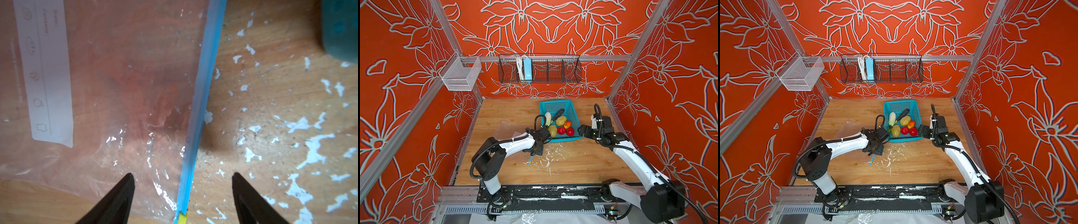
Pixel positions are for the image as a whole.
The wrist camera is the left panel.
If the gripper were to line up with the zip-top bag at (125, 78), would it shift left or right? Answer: The answer is left.
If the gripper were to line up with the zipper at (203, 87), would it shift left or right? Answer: The answer is right.
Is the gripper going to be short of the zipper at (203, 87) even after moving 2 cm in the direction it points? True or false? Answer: True
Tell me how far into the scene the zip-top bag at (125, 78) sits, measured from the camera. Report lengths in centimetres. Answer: It's roughly 11.8 cm from the lens.
